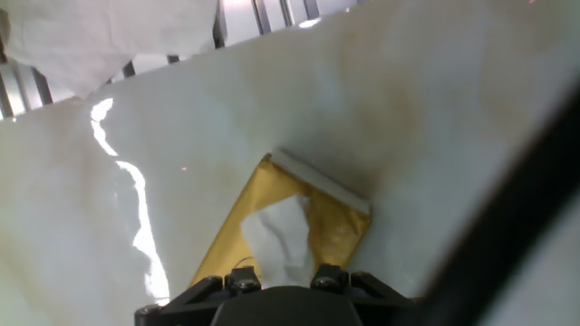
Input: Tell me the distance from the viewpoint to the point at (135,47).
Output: 33.9 centimetres
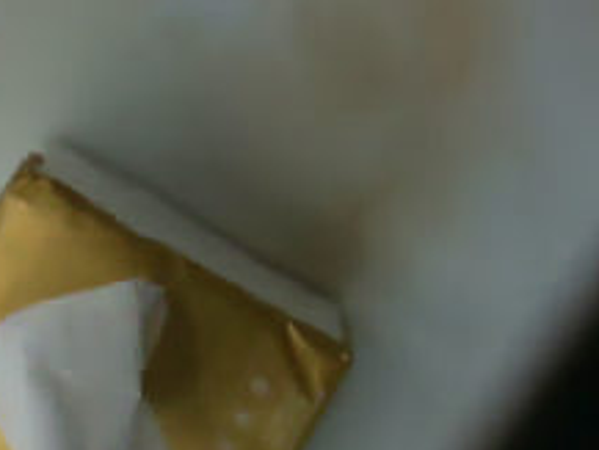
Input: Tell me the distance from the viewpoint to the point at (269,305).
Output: 28.5 centimetres
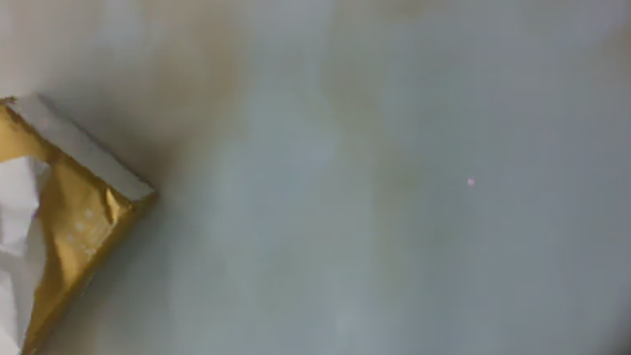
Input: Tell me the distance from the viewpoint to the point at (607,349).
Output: 42.3 centimetres
